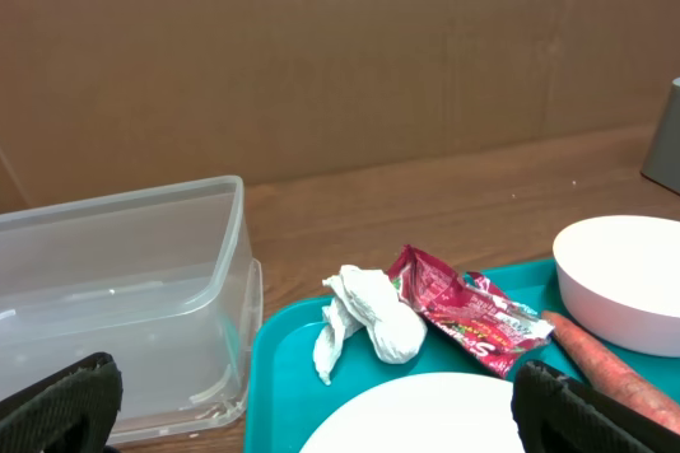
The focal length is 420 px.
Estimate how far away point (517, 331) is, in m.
0.279
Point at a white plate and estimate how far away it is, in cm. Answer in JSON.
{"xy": [432, 415], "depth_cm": 24.6}
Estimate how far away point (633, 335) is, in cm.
25.9
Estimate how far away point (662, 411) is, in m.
0.208
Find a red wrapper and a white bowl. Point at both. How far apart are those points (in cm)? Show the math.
Red wrapper: pixel (490, 323), depth ~ 28.2 cm
White bowl: pixel (641, 262), depth ~ 31.9 cm
Gap across the image ~ 13.9 cm
Depth gap = 31.9 - 28.2 = 3.7 cm
Total distance = sqrt(gap across the image**2 + depth gap**2) = sqrt(13.9**2 + 3.7**2) = 14.4 cm
